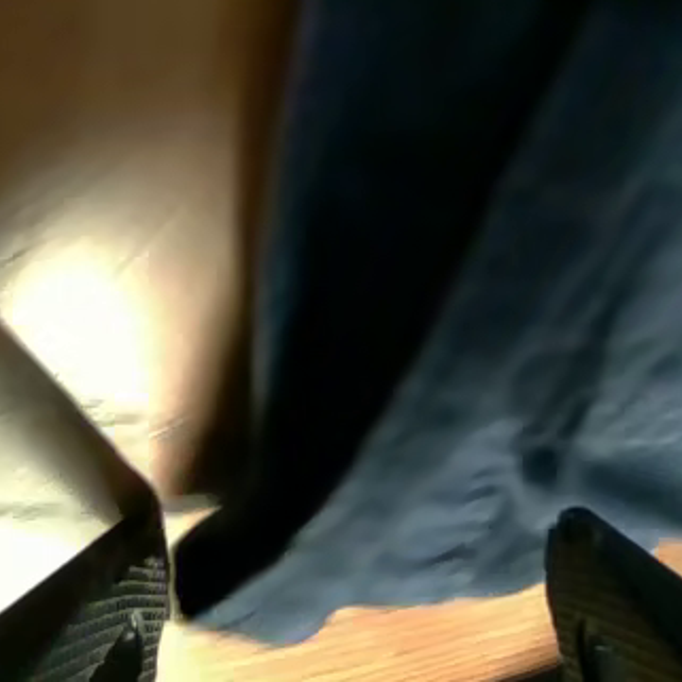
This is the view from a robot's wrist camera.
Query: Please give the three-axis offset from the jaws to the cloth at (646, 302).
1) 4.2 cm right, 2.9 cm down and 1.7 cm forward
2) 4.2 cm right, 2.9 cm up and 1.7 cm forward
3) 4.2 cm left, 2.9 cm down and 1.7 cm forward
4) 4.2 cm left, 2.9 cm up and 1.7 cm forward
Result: 2)
